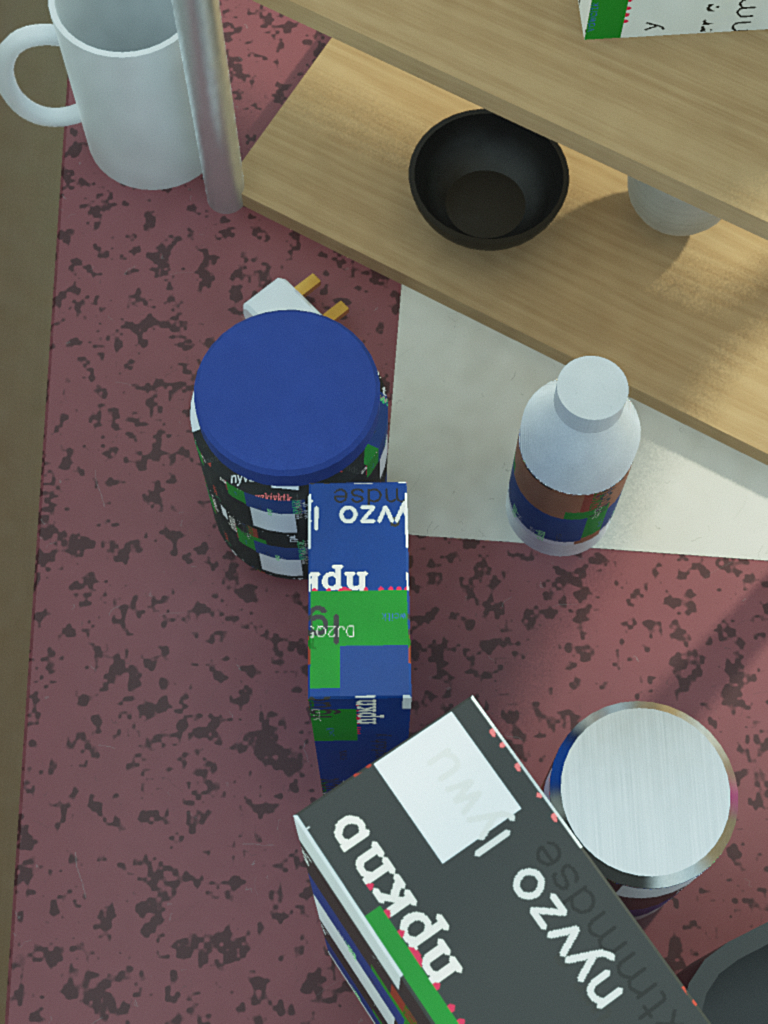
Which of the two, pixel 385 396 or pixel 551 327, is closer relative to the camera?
pixel 385 396

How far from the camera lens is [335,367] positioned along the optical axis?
652mm

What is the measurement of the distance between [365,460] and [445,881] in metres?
0.29

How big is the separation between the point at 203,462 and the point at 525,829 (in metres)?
0.31

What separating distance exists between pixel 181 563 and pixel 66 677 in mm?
78

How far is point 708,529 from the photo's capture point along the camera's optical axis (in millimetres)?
758

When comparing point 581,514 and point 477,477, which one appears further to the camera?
point 477,477

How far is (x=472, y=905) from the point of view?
1.268ft

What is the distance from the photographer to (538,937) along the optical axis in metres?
0.38

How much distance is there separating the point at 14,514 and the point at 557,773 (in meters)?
0.80

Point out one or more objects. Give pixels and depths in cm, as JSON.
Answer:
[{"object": "mug", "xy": [116, 87], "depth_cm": 75.2}, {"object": "bowl", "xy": [487, 180], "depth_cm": 81.7}]

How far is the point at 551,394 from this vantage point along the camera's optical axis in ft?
2.18

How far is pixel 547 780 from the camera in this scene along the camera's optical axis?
61.6cm

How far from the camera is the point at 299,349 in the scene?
65.5 centimetres

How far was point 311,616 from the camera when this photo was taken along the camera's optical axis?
21.85 inches

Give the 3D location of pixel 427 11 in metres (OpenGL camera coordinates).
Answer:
(0.018, 0.212, -0.649)

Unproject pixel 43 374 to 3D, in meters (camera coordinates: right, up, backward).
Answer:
(-0.316, 0.128, -1.423)

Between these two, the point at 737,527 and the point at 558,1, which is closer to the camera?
the point at 558,1
